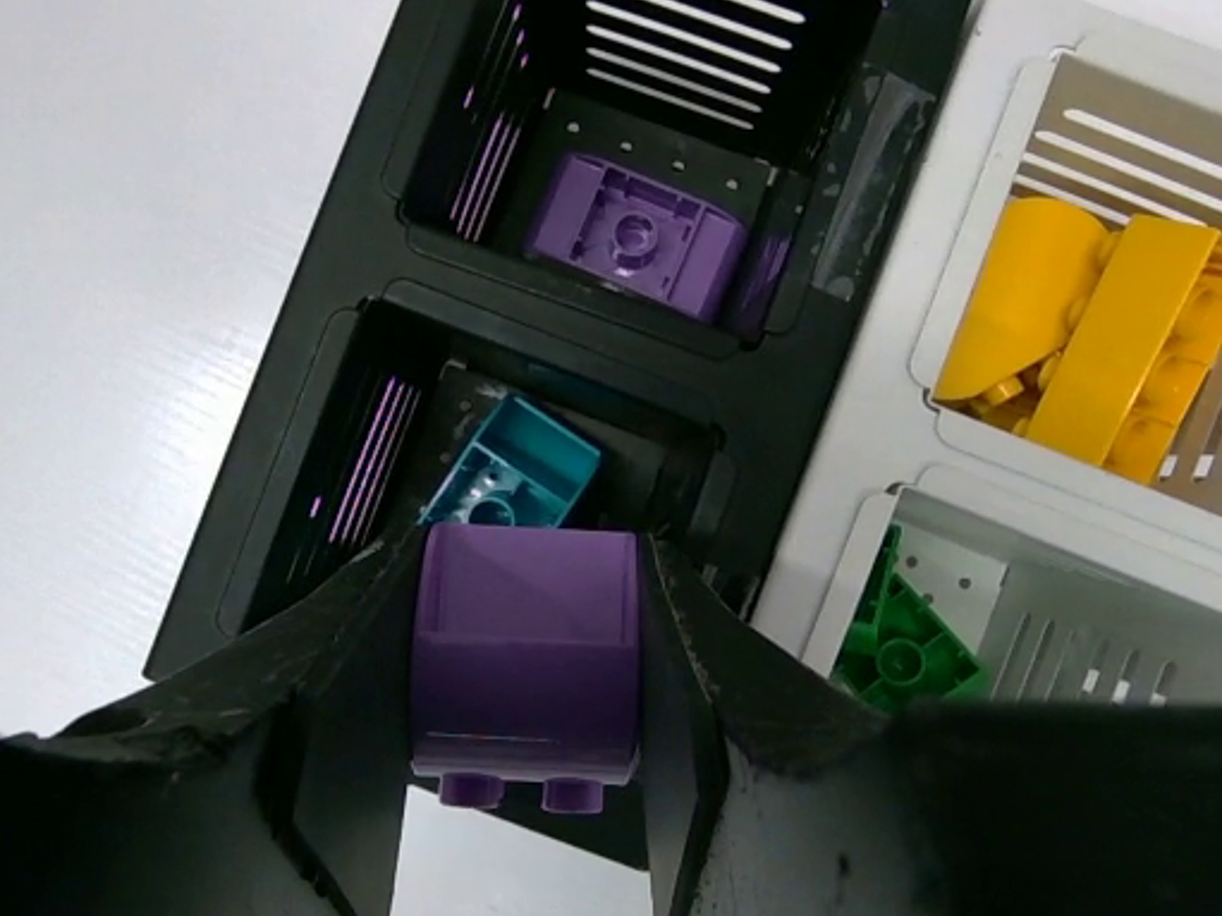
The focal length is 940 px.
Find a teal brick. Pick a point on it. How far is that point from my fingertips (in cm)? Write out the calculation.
Where the fingertips would meet: at (528, 553), depth ~ 14.9 cm
Teal brick: at (517, 474), depth ~ 26.3 cm
Forward = object depth - fingertip depth = 26.3 - 14.9 = 11.4 cm
Right of the fingertips ~ -0.8 cm
Down from the fingertips ~ -0.9 cm
Total distance = sqrt(forward**2 + right**2 + down**2) = sqrt(11.4**2 + (-0.8)**2 + (-0.9)**2) = 11.5 cm
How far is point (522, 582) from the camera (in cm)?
13.5
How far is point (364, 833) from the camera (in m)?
0.10
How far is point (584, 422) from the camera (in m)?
0.28
